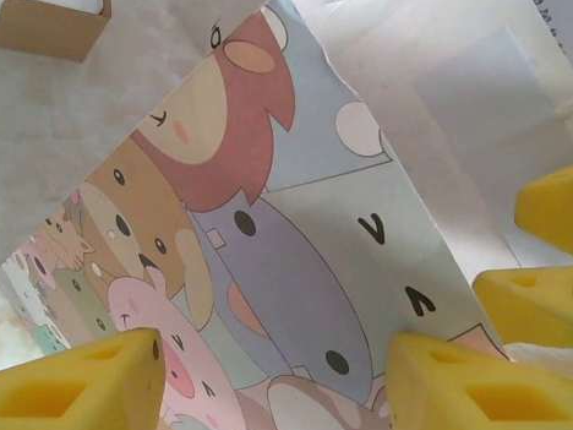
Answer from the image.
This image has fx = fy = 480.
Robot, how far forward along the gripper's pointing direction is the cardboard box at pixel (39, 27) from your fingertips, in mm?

245 mm

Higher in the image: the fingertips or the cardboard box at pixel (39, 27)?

The cardboard box at pixel (39, 27)

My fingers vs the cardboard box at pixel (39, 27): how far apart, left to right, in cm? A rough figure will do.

Left 15 cm

